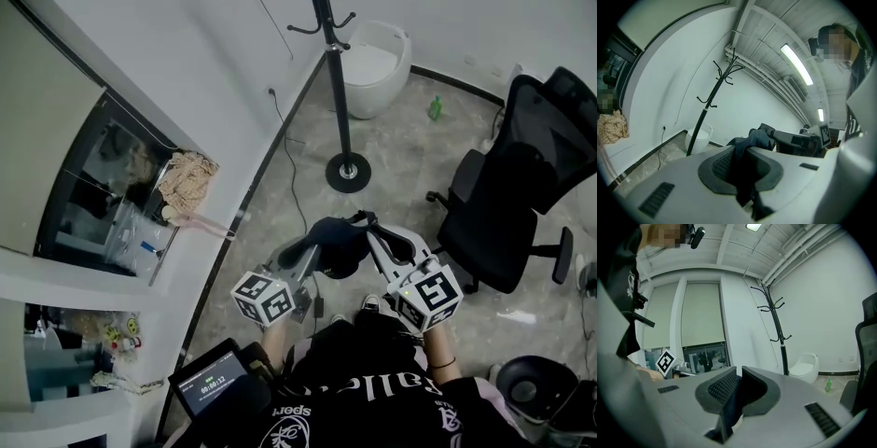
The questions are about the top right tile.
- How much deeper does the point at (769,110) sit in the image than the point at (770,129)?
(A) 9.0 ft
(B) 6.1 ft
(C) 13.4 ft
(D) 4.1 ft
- (D)
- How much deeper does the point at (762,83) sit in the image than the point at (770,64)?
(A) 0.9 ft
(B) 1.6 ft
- (B)
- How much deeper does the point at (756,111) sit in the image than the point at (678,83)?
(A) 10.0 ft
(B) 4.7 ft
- (B)
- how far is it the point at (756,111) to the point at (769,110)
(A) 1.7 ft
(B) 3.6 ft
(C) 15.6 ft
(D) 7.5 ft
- (A)
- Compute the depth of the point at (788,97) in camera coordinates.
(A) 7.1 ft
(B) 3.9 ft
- (A)
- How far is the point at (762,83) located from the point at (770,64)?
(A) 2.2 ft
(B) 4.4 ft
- (A)
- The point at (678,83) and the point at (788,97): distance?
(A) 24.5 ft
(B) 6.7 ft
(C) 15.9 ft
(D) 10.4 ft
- (D)
